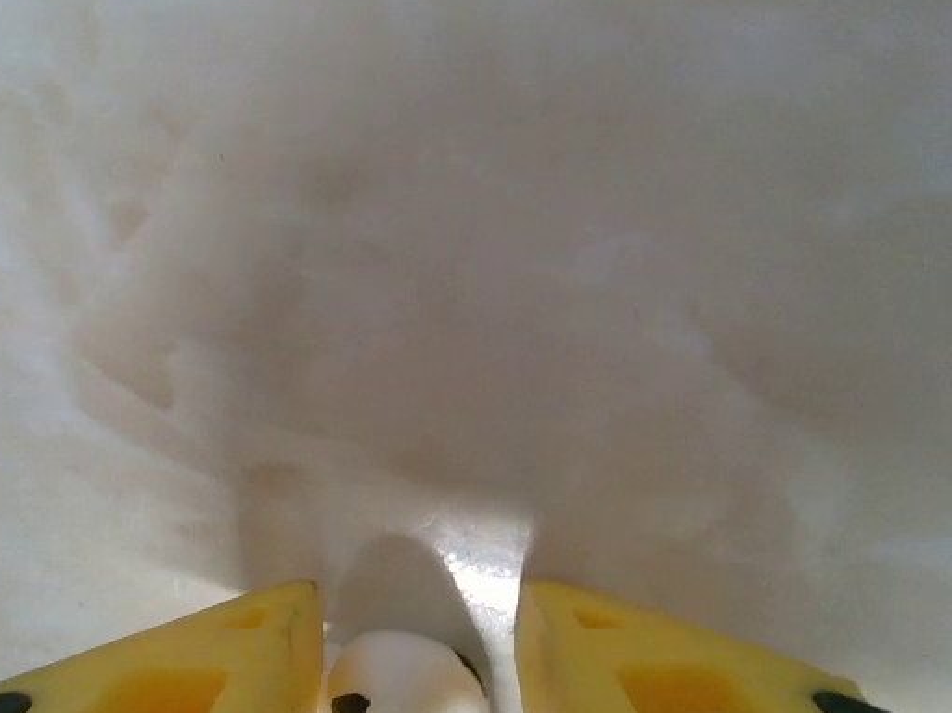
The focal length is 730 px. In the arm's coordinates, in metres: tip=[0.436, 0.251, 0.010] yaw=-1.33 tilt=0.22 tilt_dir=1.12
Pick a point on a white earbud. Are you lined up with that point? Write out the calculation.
White earbud: pixel (399, 686)
Spot straight below the gripper: (422, 616)
Error right in the image ≈ -0.001 m
Error up in the image ≈ -0.006 m
Image right, in the arm's axes = (cos(yaw), sin(yaw)) = (cos(-1.33), sin(-1.33)) = (0.238, -0.971)
Image up, in the arm's axes = (-sin(yaw), cos(yaw)) = (0.971, 0.238)
Move = error right × image right + error up × image up = -0.001 × (0.238, -0.971) + (-0.006) × (0.971, 0.238) = (-0.006, 0.000) m
Target = tip + move = (0.436, 0.251) + (-0.006, 0.000) = (0.430, 0.251) m
Distance to move = √((-0.006)² + 0.000²) = 0.006 m
Lined up (within 0.02 m)? 0.006 < 0.02, so yes
